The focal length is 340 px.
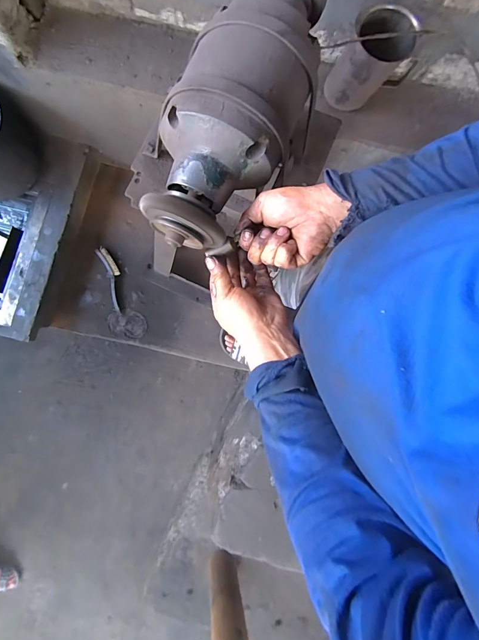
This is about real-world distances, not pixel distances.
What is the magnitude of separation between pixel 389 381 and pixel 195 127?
0.311m

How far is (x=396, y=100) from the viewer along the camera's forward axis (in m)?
0.850

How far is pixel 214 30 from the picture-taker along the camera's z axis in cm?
35.8

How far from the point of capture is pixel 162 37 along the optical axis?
0.765 metres

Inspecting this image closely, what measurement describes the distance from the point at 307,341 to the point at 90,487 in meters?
2.150

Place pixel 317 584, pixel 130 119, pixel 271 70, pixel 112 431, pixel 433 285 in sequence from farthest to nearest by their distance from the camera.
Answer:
pixel 112 431 > pixel 130 119 > pixel 271 70 > pixel 317 584 > pixel 433 285

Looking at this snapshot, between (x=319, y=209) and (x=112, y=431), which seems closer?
(x=319, y=209)

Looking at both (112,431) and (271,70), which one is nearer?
(271,70)

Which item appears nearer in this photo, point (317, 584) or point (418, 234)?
point (418, 234)

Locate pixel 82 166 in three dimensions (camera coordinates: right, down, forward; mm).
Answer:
(-579, -569, 1110)

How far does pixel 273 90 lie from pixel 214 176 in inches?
4.53

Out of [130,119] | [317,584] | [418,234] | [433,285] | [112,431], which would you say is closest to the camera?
[433,285]

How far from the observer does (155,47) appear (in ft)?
2.523

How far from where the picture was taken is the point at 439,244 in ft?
0.841

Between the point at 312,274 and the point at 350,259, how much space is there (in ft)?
0.931

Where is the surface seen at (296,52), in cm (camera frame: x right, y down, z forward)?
(6.5, -31.2, 36.2)

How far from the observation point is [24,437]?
197.0 centimetres

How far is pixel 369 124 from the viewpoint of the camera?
0.851 metres

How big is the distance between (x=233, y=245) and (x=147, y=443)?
75.81 inches

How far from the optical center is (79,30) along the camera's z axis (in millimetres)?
743

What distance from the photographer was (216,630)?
1473mm

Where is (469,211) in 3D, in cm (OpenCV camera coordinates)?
(16.7, -8.4, 26.7)

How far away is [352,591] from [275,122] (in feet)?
1.373
